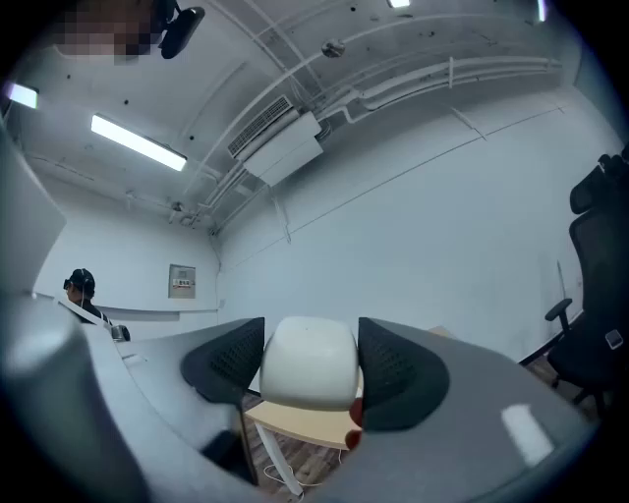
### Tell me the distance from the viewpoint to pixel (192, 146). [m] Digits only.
1.23

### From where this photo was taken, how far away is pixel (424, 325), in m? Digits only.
0.90

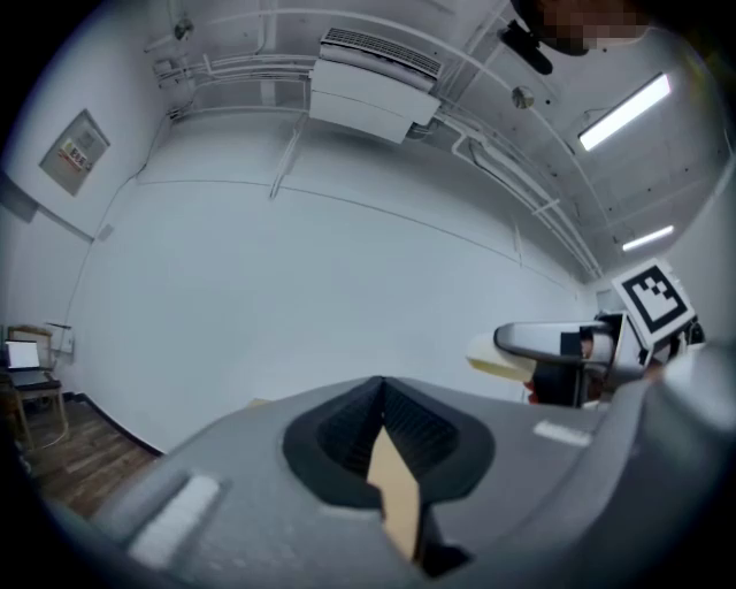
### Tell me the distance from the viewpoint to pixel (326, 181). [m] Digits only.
1.12

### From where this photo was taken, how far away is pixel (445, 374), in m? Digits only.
1.07

